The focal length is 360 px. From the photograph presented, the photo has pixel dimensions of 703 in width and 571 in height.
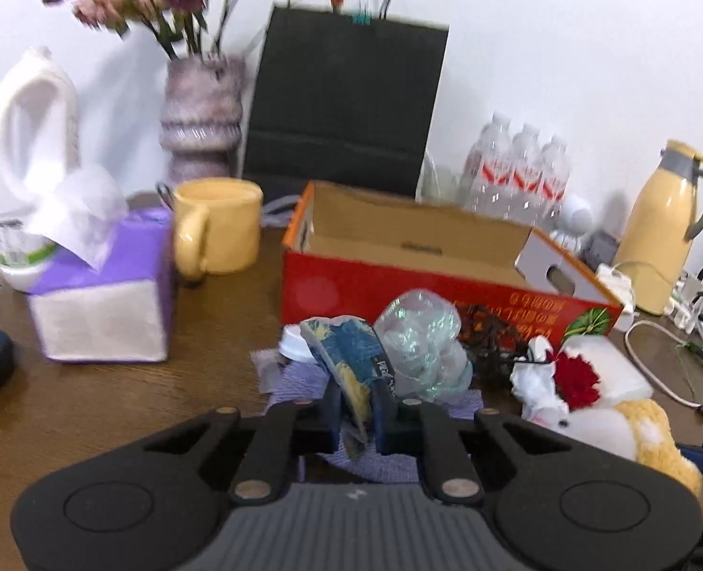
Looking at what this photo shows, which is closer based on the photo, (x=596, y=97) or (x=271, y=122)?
(x=271, y=122)

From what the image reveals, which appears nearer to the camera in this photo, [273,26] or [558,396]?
[558,396]

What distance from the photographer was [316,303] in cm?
26.7

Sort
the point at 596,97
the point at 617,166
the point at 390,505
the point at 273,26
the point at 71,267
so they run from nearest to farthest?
the point at 390,505 → the point at 71,267 → the point at 273,26 → the point at 596,97 → the point at 617,166

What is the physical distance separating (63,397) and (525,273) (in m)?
0.543

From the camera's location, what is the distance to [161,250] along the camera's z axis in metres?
0.226

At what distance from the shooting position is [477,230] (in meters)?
0.470

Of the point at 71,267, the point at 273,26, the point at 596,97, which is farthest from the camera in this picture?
the point at 596,97

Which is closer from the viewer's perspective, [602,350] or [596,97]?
[602,350]

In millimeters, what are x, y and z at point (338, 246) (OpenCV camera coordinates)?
(-17, -49, 452)

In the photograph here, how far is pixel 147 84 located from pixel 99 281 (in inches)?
21.17

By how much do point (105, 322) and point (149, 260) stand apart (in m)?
0.051

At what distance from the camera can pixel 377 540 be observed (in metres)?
0.045

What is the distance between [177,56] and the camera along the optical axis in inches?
15.26

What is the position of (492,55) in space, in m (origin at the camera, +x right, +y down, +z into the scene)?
(0.243, -0.405, 0.488)

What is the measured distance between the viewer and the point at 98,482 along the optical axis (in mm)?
49

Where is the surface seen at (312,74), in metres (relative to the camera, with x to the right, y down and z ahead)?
(-0.055, -0.290, 0.423)

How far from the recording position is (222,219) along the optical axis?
0.318 m

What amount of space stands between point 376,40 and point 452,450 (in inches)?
19.65

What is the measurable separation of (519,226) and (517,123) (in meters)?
0.228

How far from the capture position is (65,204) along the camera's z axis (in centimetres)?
17.0

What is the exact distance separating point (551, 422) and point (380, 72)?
45.3 cm

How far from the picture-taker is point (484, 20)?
457 millimetres
